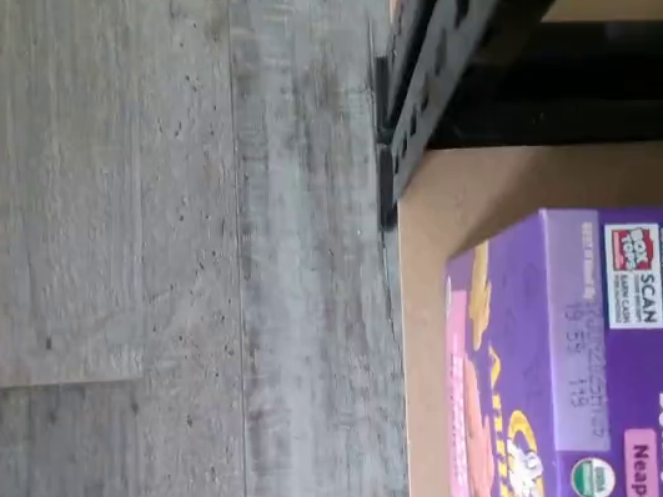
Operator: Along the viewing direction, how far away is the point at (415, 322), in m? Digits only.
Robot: 0.378
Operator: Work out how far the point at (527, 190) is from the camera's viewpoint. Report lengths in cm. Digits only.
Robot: 38.4
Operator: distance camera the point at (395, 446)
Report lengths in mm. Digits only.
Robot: 441
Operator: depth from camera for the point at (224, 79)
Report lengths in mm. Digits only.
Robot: 465
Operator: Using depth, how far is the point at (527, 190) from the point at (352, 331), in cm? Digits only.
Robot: 13.5
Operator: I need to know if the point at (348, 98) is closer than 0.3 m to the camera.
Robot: No
